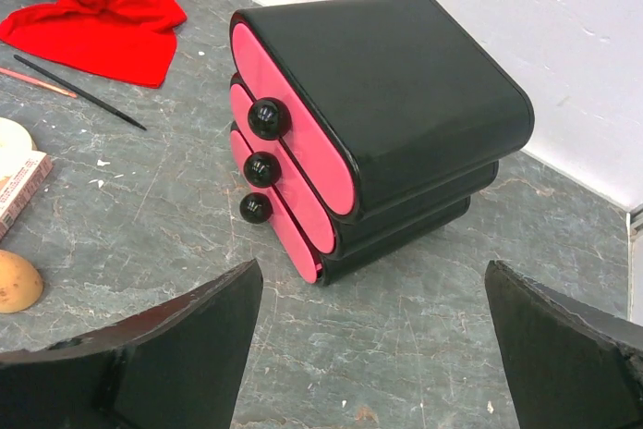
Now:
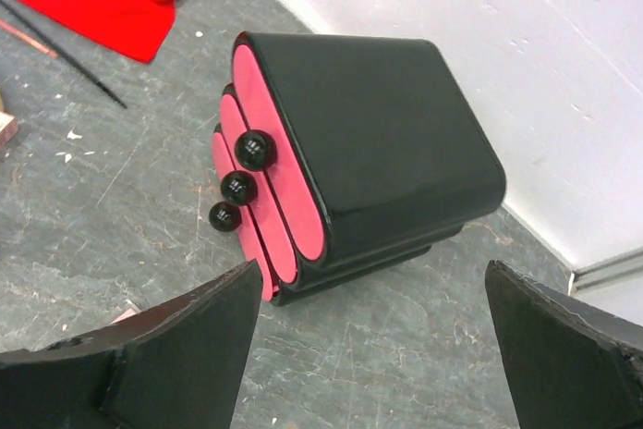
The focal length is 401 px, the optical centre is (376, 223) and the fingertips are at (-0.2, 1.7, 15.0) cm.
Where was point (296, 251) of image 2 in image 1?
[330, 214]
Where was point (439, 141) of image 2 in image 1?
[452, 78]
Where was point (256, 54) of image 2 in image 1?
[252, 28]
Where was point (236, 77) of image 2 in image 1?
[238, 60]
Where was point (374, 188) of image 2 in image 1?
[394, 128]
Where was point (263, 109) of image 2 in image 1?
[269, 78]
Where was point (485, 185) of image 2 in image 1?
[510, 115]
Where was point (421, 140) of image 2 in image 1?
[434, 79]
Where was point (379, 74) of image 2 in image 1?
[377, 25]
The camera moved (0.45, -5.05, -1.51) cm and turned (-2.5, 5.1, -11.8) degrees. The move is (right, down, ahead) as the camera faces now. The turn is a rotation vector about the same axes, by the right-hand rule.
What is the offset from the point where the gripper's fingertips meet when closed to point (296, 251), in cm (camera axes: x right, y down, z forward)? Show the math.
In image 1: (330, 214)
Lens distortion: small
Corrected for the turn = (330, 214) rotated by (2.5, -5.1, 11.8) degrees = (298, 183)
Disparity in y = 183 - 251 = -68 px
Pixels from centre = 183 - 223 = -40 px
Depth = (focal length * move down - pixels from centre * move ahead) / disparity = (401 * (-5.05) - (-40) * (-1.51)) / (-68) = (-2025.05 - 60.4) / (-68) = -2085.45 / (-68) = 30.7 cm
Right of the camera = (x - centre x) * depth / focal length = (296 - 376) * 30.7 / 401 = -6.1 cm
Down from the camera = (y - centre y) * depth / focal length = (251 - 223) * 30.7 / 401 = 2.1 cm
Offset = (right, down, depth) - fingertips = (-6.1, 2.1, 30.7) - (-0.2, 1.7, 15.0) = (-5.9, 0.4, 15.7) cm
Between the fingers? no
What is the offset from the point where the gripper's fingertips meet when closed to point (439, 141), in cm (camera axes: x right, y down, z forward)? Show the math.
In image 1: (452, 78)
Lens distortion: small
Corrected for the turn = (452, 78) rotated by (2.5, -5.1, 11.8) degrees = (446, 76)
Disparity in y = 76 - 141 = -65 px
Pixels from centre = 76 - 223 = -147 px
Depth = (focal length * move down - pixels from centre * move ahead) / disparity = (401 * (-5.05) - (-147) * (-1.51)) / (-65) = (-2025.05 - 221.97) / (-65) = -2247.02 / (-65) = 34.6 cm
Right of the camera = (x - centre x) * depth / focal length = (439 - 376) * 34.6 / 401 = 5.4 cm
Down from the camera = (y - centre y) * depth / focal length = (141 - 223) * 34.6 / 401 = -7.1 cm
Offset = (right, down, depth) - fingertips = (5.4, -7.1, 34.6) - (-0.2, 1.7, 15.0) = (5.6, -8.8, 19.6) cm
Between the fingers? no
